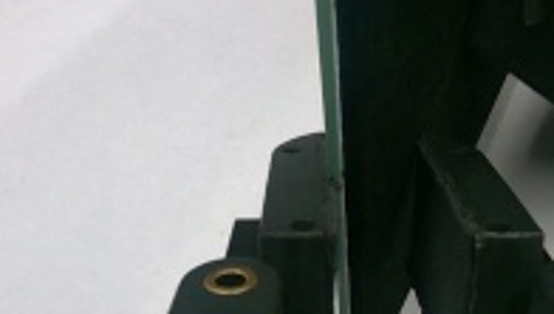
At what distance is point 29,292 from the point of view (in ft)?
0.657

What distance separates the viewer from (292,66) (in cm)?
26.0

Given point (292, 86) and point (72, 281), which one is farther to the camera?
point (292, 86)

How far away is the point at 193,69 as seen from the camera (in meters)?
0.270

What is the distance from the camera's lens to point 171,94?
26.0 centimetres

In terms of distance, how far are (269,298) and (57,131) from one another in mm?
203

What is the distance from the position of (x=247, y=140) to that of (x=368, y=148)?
0.142m

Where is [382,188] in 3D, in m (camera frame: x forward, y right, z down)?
(0.100, 0.018, 0.005)

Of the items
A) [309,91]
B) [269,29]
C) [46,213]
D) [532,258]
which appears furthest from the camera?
[269,29]

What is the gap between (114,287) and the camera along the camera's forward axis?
0.643ft

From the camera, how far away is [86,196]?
22.6 centimetres

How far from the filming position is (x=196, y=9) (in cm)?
30.2

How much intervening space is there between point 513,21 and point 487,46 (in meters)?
0.011

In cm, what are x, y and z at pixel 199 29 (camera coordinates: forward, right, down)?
(29.0, -3.4, -5.7)

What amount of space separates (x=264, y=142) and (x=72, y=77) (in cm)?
10.2

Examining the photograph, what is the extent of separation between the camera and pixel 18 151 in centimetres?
25.1

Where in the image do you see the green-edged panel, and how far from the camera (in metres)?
(371, 89), 0.090 metres

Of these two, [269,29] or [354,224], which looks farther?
[269,29]
